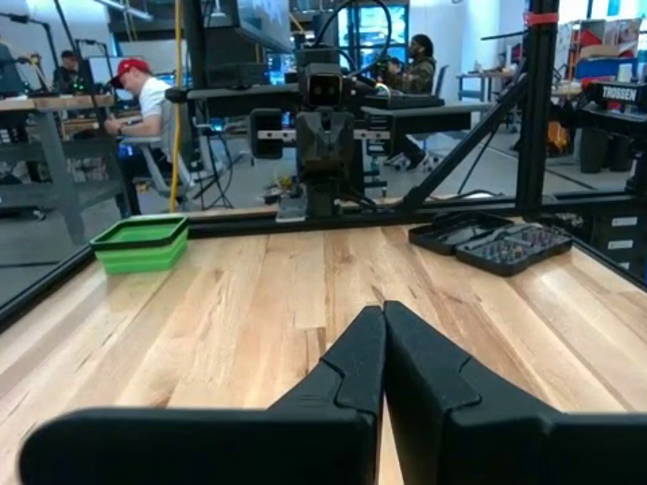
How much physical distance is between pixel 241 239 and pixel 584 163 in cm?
438.4

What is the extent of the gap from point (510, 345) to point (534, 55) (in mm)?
505

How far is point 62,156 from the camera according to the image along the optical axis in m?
2.734

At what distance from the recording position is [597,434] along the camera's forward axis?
0.110 ft

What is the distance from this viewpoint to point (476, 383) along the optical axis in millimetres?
64

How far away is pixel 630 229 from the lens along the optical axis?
0.771 m

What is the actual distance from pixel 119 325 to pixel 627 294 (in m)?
0.584

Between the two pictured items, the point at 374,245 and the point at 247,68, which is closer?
the point at 374,245

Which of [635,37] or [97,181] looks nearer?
[97,181]

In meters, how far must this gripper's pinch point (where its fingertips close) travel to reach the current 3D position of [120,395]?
0.365

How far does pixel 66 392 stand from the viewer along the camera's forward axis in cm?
40.7

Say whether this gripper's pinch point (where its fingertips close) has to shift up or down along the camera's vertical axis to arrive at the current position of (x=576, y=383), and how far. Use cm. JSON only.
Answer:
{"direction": "down", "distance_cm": 9.7}

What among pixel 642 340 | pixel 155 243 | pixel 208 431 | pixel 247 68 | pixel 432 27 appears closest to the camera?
pixel 208 431

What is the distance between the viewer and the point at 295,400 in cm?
6.0

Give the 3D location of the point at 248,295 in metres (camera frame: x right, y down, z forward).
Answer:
(-0.094, 0.068, 0.558)

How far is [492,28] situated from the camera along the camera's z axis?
4.556 metres

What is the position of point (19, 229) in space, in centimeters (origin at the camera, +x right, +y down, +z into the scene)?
(-264.6, -11.0, 393.1)

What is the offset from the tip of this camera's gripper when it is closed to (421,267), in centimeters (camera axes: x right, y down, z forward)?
(11.8, 1.4, 48.2)

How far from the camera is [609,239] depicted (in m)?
0.779

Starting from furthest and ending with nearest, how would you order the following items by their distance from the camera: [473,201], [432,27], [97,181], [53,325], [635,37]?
[432,27] > [635,37] > [97,181] > [473,201] > [53,325]

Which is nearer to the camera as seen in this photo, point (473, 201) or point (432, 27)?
point (473, 201)

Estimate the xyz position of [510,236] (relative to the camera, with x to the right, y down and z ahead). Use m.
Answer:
(0.274, -0.009, 0.624)

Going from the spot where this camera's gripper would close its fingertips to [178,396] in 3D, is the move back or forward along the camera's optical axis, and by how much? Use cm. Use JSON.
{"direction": "forward", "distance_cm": 27.5}

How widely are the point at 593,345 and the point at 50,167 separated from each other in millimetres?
3052

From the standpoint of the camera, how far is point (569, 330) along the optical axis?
41.9cm

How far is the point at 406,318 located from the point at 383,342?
0.049ft

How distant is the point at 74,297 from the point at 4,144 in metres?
3.550
